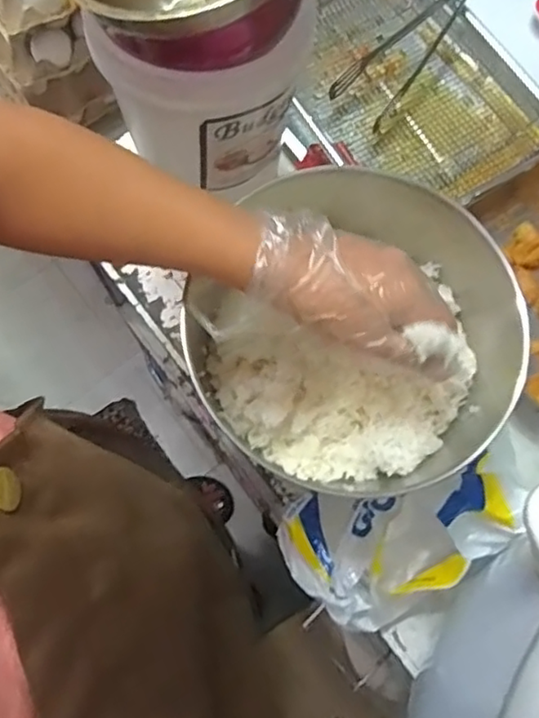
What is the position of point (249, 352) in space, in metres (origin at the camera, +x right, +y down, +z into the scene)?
(-0.016, -0.008, 0.473)

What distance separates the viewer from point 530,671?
279mm

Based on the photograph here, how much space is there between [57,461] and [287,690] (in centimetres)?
72.2

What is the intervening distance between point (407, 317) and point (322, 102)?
371mm

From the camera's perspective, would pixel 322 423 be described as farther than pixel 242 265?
Yes

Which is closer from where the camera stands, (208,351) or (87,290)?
(208,351)

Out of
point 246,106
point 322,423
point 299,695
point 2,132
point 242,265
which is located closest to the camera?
point 2,132

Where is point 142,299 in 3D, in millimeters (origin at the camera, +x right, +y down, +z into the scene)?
(-122, -60, 584)

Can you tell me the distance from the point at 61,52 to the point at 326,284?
1.345 feet

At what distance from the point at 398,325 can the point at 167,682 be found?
0.221 m

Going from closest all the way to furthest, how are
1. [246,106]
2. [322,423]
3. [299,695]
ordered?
[246,106] → [322,423] → [299,695]

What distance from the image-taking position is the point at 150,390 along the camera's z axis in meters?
1.347

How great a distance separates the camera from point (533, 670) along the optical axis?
279mm

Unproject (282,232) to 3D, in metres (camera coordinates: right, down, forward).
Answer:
(0.008, -0.076, 0.356)

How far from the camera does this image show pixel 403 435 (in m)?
0.450

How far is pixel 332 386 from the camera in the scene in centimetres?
45.7

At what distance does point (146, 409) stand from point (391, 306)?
103.4cm

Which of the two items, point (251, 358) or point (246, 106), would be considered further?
point (251, 358)

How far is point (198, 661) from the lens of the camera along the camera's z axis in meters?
0.305

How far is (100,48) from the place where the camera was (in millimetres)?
367

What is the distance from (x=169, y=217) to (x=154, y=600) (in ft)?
0.646

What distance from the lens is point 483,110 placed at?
2.090 ft

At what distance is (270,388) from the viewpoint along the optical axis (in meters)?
0.461
